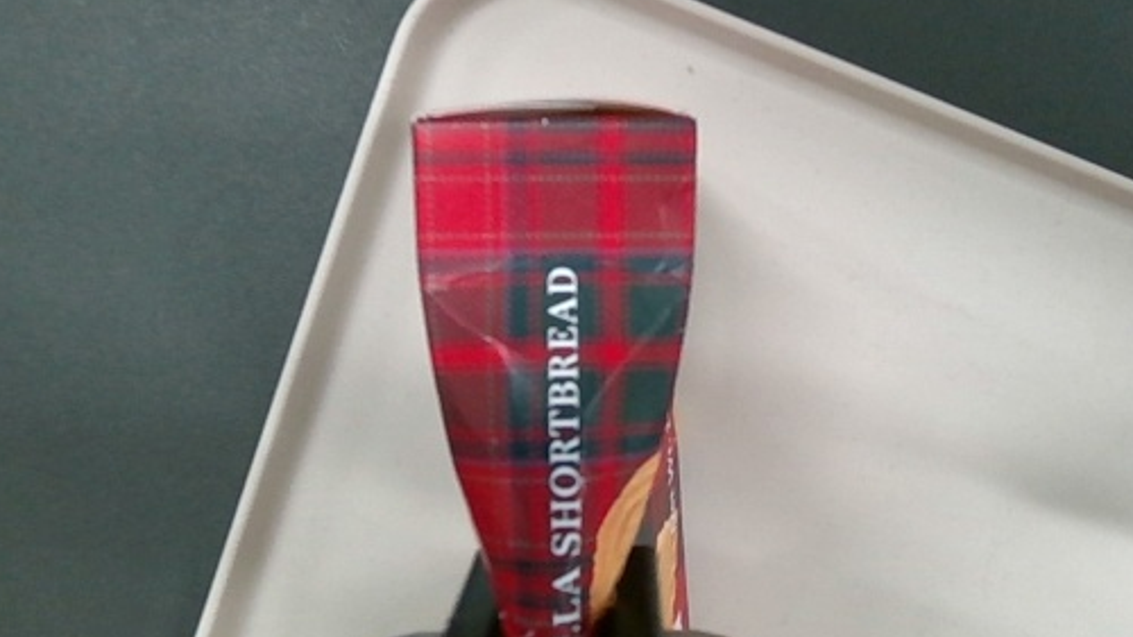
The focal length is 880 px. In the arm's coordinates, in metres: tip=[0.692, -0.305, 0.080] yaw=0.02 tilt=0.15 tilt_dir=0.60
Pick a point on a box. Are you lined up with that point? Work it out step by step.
Box: at (563, 404)
Where the gripper would land: (557, 583)
Offset right in the image ≈ -0.001 m
Offset up in the image ≈ 0.044 m
Image right, in the arm's axes = (cos(yaw), sin(yaw)) = (cos(0.02), sin(0.02)) = (1.000, 0.020)
Image up, in the arm's axes = (-sin(yaw), cos(yaw)) = (-0.020, 1.000)
Move = offset right × image right + offset up × image up = -0.001 × (1.000, 0.020) + 0.044 × (-0.020, 1.000) = (-0.002, 0.044) m
New position = tip + move = (0.692, -0.305) + (-0.002, 0.044) = (0.690, -0.261) m
Length of the move = √((-0.002)² + 0.044²) = 0.044 m
Lined up (within 0.02 m)? 0.044 ≥ 0.02, so no
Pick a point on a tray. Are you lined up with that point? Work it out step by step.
Tray: at (980, 404)
Where the gripper would land: (557, 583)
Offset right in the image ≈ 0.119 m
Offset up in the image ≈ 0.017 m
Image right, in the arm's axes = (cos(yaw), sin(yaw)) = (cos(0.02), sin(0.02)) = (1.000, 0.020)
Image up, in the arm's axes = (-sin(yaw), cos(yaw)) = (-0.020, 1.000)
Move = offset right × image right + offset up × image up = 0.119 × (1.000, 0.020) + 0.017 × (-0.020, 1.000) = (0.119, 0.019) m
New position = tip + move = (0.692, -0.305) + (0.119, 0.019) = (0.811, -0.286) m
Length of the move = √(0.119² + 0.019²) = 0.121 m
Lined up (within 0.02 m)? 0.121 ≥ 0.02, so no
